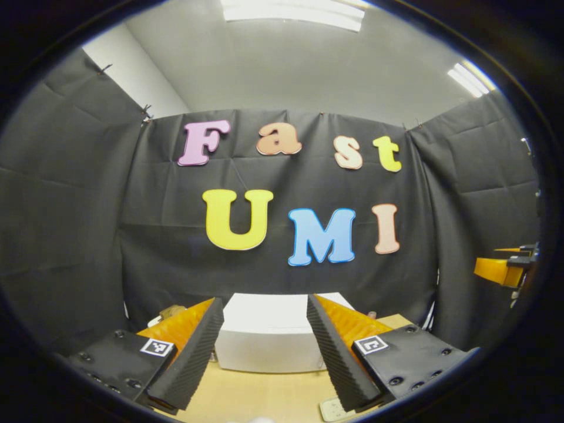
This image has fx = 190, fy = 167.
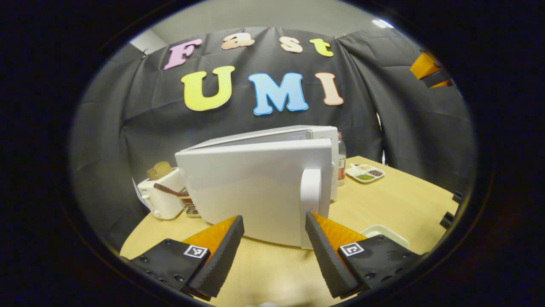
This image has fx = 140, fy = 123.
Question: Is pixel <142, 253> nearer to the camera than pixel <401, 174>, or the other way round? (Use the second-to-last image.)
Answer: Pixel <142, 253>.

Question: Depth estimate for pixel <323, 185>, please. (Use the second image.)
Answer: About 16.2 cm.

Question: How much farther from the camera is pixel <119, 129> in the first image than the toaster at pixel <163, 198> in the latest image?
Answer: 34.8 cm.

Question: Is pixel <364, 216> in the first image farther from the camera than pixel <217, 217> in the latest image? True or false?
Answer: True.

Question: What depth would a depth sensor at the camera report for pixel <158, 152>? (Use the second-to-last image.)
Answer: About 90.5 cm.

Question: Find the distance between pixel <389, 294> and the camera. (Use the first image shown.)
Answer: About 87.2 cm.

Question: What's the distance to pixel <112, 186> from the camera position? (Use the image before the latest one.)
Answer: About 67.2 cm.

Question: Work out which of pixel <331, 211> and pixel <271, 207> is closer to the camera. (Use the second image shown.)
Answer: Pixel <271, 207>.

